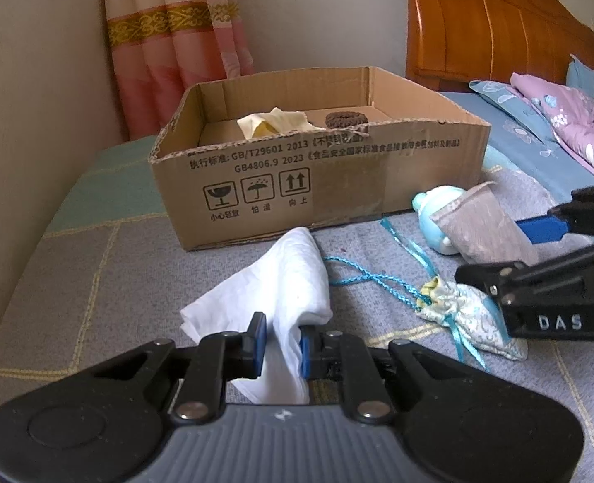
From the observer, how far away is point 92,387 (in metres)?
0.057

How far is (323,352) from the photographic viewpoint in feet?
0.327

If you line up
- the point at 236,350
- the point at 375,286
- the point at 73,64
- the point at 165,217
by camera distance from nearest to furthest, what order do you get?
1. the point at 236,350
2. the point at 375,286
3. the point at 165,217
4. the point at 73,64

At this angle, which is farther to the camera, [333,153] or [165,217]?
[165,217]

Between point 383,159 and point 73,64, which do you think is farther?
point 73,64

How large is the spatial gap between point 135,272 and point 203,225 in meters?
0.065

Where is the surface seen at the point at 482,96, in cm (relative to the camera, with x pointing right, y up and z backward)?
(70.3, 54.3, -90.9)

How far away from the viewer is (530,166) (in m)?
0.572

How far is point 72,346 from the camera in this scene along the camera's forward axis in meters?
0.157

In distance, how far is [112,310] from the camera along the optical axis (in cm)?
18.0

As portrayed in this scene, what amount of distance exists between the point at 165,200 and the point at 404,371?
170mm

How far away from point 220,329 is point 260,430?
0.110 metres

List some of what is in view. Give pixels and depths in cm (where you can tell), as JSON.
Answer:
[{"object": "small patterned sachet", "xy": [472, 320], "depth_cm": 14.5}, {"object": "teal cord", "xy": [369, 277]}, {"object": "wooden headboard", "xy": [493, 30], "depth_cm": 83.3}, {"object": "grey checked bedspread", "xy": [79, 299], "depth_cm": 18.7}, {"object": "white cloth", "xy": [282, 282]}]

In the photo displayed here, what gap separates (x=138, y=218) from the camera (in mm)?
256

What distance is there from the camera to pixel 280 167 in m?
0.190

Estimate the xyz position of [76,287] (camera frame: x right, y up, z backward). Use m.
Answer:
(-0.173, -0.036, -0.196)

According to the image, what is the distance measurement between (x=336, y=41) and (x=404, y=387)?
1183 millimetres

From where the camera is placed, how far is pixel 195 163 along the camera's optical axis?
17.3cm
